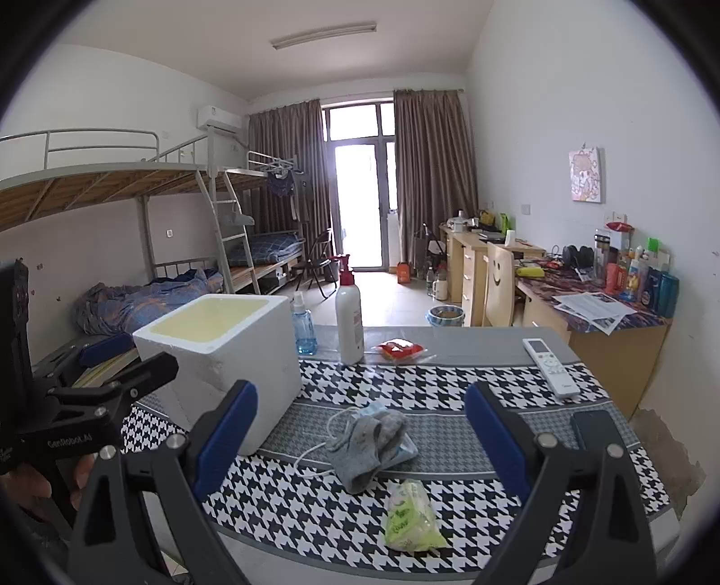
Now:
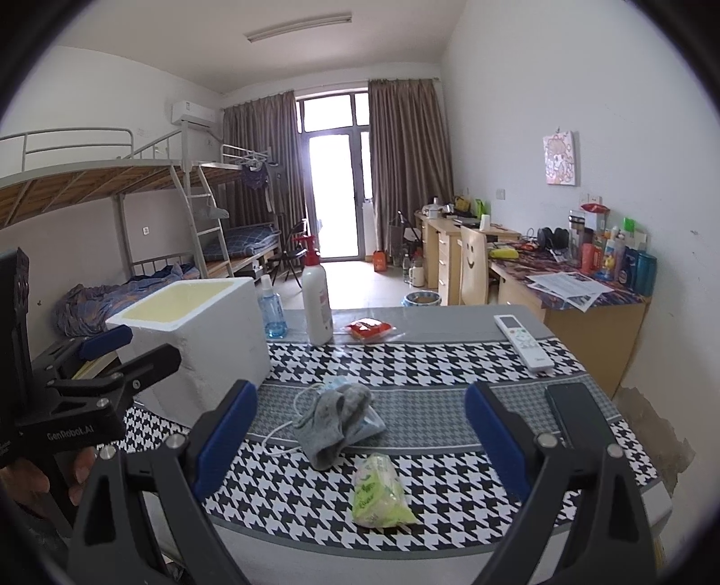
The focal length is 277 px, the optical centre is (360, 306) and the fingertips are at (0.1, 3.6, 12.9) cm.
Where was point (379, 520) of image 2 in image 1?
[412, 545]
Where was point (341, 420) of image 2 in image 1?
[377, 447]
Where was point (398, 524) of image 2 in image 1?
[430, 548]
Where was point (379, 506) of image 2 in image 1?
[414, 532]
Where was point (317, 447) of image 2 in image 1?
[352, 472]
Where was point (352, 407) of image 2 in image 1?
[390, 434]
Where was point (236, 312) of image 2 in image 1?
[272, 333]
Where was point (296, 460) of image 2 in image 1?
[329, 482]
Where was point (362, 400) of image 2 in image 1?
[399, 428]
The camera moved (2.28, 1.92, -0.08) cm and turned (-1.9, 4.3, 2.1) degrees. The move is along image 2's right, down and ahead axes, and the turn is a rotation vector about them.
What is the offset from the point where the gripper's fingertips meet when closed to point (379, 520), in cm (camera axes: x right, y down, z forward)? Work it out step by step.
Match in image 1: (412, 545)
Lens distortion: too large to triangulate
Estimated depth: about 17.4 cm
Right of the camera: about 1.5 cm
Down from the camera: about 17.3 cm
From the fingertips = (right, down, depth) - fingertips = (1.5, 17.3, 17.4) - (0.1, 3.6, 12.9) = (1.4, 13.7, 4.5) cm
Would the fingertips close on that exact spot? no
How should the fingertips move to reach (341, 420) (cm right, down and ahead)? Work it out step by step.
Match in image 1: (377, 447)
Lens distortion: too large to triangulate
Estimated depth: about 26.2 cm
Right of the camera: about -1.9 cm
Down from the camera: about 11.4 cm
From the fingertips = (right, down, depth) - fingertips = (-1.9, 11.4, 26.2) - (0.1, 3.6, 12.9) = (-2.0, 7.8, 13.3) cm
Would the fingertips close on that exact spot? no
